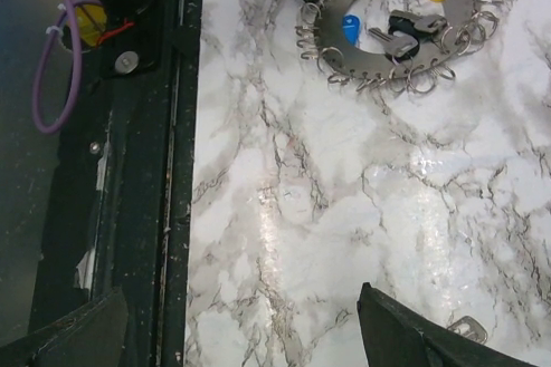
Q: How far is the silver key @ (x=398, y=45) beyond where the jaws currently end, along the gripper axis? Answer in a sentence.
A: The forward distance from the fingertips along the approach axis to the silver key @ (x=398, y=45) is 284 mm.
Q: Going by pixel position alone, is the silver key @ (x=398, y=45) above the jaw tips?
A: Yes.
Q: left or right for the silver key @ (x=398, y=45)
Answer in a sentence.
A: With the gripper as reference, the silver key @ (x=398, y=45) sits to the right.
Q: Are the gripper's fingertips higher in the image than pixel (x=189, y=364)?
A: Yes.
